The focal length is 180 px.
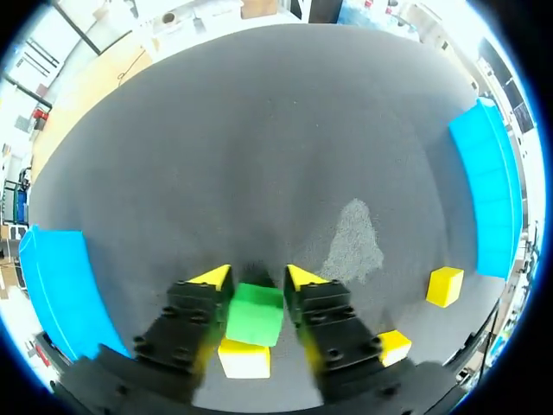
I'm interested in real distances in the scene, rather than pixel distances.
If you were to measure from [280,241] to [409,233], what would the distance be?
107 millimetres

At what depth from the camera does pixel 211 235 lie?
0.119m

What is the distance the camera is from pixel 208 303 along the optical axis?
0.067 metres

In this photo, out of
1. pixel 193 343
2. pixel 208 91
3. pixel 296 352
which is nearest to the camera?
pixel 193 343

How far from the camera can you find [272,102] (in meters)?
0.127

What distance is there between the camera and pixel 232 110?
12.8 cm

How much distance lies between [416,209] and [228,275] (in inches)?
6.02

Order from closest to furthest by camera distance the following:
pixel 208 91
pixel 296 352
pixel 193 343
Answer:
pixel 193 343 < pixel 296 352 < pixel 208 91

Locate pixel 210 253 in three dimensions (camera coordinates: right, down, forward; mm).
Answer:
(-38, 35, 118)

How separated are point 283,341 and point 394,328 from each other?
4.12 inches

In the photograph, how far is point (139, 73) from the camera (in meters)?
0.138

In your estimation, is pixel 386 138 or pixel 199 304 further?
pixel 386 138

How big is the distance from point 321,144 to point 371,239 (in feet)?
0.255

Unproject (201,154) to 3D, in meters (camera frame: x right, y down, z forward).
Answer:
(-0.047, -0.035, 0.125)

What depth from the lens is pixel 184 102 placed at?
0.428ft

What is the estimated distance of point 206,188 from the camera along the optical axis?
12.2 centimetres

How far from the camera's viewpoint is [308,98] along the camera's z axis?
0.127 meters

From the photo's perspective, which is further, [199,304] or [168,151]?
[168,151]

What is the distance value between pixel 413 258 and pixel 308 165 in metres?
0.121

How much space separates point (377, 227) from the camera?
0.379 ft

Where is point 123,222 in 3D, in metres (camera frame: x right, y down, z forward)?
(-0.122, 0.018, 0.122)

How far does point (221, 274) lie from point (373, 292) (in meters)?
0.113
